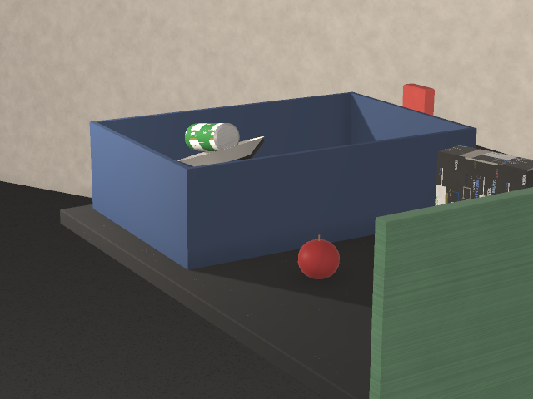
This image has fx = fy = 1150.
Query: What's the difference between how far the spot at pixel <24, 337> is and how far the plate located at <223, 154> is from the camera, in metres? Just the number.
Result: 1.91
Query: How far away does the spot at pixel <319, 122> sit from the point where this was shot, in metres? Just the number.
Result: 2.41
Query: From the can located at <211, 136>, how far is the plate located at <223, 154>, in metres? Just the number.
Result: 0.07
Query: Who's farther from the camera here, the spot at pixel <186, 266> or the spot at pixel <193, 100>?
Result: spot at pixel <193, 100>
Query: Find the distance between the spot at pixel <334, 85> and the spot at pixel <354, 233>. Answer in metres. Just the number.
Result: 2.79
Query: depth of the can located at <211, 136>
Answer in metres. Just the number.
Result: 2.10
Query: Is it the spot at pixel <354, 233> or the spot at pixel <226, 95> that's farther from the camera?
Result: spot at pixel <226, 95>
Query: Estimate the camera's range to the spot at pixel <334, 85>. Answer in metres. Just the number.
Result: 4.77
